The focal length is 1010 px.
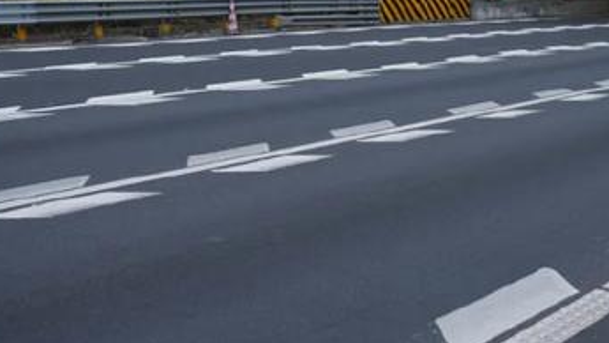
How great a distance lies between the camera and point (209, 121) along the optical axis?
36.9 feet

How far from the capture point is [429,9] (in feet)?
112

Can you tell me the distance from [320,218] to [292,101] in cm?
629

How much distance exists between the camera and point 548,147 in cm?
978

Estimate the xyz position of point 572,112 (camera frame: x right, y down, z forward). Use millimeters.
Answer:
(3310, -729, 12368)

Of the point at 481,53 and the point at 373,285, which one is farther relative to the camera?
the point at 481,53

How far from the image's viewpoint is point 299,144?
32.2ft

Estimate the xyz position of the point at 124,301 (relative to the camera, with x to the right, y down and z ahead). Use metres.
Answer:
(-0.89, 0.64, 5.09)

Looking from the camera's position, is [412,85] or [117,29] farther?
[117,29]

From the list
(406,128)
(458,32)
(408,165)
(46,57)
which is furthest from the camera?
(458,32)

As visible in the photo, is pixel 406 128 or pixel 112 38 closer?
pixel 406 128

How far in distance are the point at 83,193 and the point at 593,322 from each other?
4.08 meters

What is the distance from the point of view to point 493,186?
312 inches

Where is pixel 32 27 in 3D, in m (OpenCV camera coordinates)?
(-6.35, -3.37, 23.79)

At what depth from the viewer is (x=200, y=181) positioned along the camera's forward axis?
26.3 ft

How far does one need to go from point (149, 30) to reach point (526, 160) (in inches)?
723

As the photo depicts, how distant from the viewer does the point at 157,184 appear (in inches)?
310

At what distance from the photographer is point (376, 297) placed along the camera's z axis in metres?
5.17

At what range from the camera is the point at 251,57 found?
19.2 meters

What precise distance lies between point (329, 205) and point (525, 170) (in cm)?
223

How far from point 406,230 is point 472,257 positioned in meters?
0.70

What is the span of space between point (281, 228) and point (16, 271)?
1717mm

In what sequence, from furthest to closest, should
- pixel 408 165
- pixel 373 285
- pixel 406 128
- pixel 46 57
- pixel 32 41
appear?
pixel 32 41 → pixel 46 57 → pixel 406 128 → pixel 408 165 → pixel 373 285
